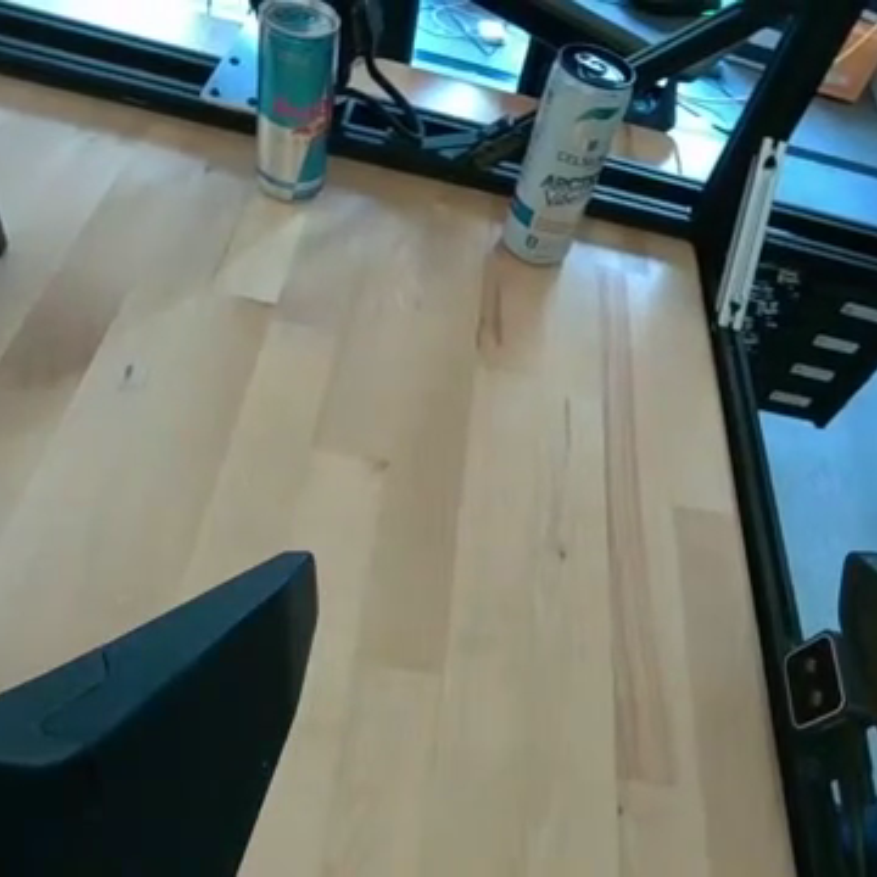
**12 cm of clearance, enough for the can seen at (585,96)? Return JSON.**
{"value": true}

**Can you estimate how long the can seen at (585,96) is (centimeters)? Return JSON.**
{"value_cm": 16.0}

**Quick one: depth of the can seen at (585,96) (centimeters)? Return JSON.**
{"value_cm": 52.4}

